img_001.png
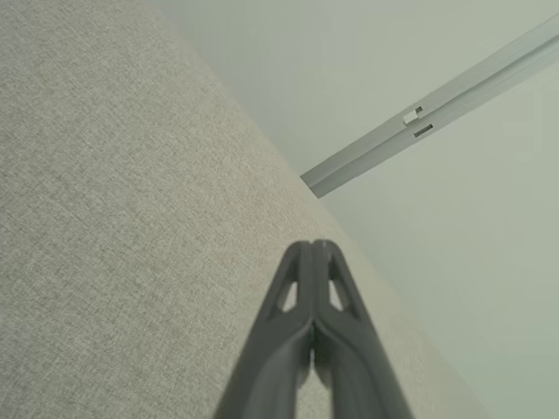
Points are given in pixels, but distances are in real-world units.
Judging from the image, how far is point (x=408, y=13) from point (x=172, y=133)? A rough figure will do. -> 52 centimetres
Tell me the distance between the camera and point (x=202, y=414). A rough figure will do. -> 22 centimetres
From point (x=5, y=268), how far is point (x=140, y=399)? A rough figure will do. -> 8 centimetres
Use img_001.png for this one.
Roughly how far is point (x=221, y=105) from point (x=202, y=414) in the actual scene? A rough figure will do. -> 28 centimetres
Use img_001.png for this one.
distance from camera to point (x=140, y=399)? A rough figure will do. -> 20 centimetres
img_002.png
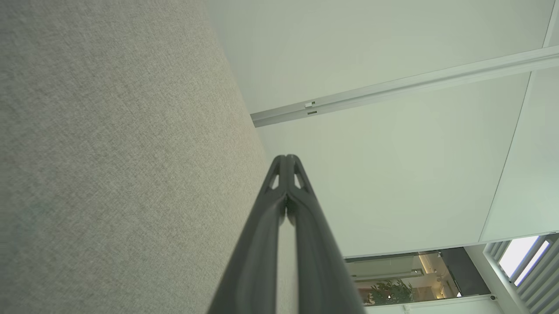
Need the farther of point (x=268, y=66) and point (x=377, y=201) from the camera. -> point (x=377, y=201)
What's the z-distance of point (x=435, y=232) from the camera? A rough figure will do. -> 111 centimetres
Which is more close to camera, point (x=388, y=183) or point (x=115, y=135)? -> point (x=115, y=135)
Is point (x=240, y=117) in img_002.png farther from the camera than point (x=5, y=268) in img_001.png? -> yes
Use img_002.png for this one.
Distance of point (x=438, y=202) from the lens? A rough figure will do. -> 100 centimetres
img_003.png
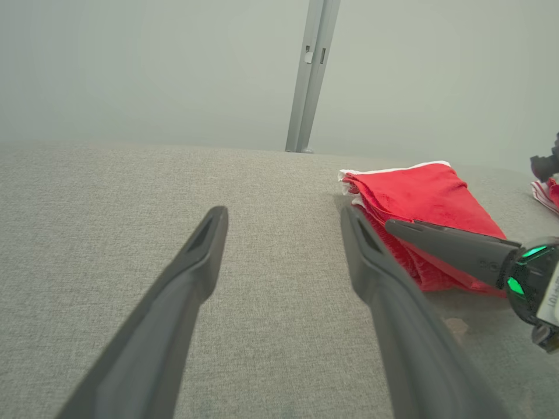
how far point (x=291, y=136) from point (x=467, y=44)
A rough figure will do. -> 51 centimetres
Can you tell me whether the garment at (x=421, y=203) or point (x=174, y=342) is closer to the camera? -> point (x=174, y=342)
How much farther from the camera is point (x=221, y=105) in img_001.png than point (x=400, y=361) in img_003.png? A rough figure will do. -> 35 centimetres
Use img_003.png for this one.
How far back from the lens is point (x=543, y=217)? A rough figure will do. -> 40 centimetres
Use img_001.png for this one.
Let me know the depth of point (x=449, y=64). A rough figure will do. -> 71 centimetres
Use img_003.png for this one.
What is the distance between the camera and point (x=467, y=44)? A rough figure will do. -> 70 centimetres
